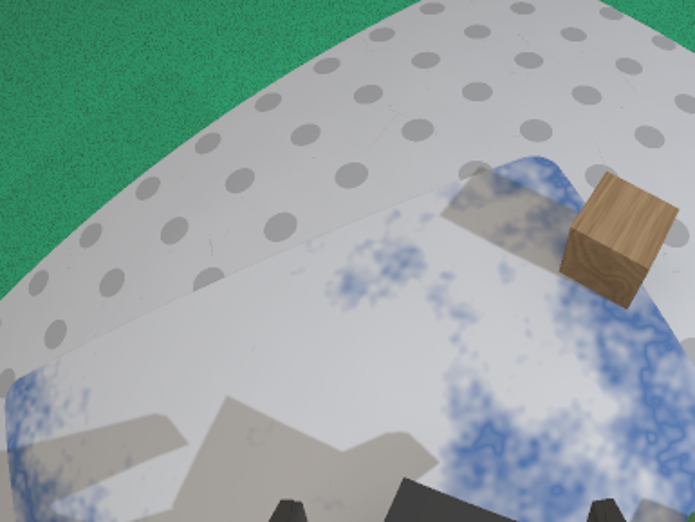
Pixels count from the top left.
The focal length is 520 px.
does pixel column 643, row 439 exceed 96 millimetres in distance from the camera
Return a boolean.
True

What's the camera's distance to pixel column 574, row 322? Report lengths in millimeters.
180

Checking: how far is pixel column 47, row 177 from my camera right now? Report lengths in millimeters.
1567

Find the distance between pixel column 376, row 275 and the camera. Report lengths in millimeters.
209

